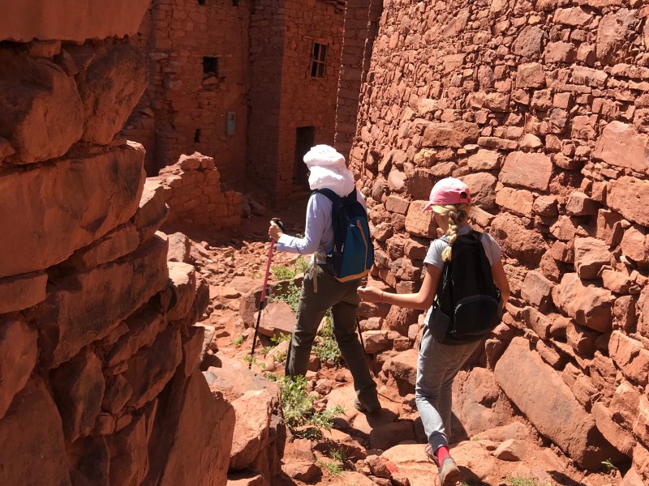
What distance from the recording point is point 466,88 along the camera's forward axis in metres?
5.54

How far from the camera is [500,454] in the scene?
14.1 ft

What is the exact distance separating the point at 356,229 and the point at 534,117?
1489 millimetres

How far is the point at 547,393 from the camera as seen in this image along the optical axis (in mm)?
4492

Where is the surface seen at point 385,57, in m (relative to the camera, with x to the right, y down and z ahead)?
(0.63, -1.90, 7.36)

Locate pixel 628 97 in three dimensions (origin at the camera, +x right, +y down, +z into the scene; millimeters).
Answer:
(1722, -825, 4082)

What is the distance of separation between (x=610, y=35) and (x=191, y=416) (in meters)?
3.26

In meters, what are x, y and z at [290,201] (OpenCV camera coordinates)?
(-0.71, -0.88, 15.20)

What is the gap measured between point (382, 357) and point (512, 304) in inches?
48.3

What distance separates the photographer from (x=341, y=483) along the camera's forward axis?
396 centimetres

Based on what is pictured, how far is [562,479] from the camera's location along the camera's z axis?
4137 mm

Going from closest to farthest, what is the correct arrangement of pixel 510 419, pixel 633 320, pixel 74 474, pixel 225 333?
1. pixel 74 474
2. pixel 633 320
3. pixel 510 419
4. pixel 225 333

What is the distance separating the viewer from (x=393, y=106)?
690 centimetres

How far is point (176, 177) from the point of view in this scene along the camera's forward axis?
10.6m

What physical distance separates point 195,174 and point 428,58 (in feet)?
18.6

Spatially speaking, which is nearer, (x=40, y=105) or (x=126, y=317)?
(x=40, y=105)

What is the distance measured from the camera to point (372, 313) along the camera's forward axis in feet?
20.0

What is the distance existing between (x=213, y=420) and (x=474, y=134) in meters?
3.33

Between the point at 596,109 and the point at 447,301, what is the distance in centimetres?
160

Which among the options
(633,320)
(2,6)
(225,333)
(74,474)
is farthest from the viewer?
(225,333)

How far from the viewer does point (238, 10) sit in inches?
556

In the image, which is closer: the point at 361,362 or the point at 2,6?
the point at 2,6
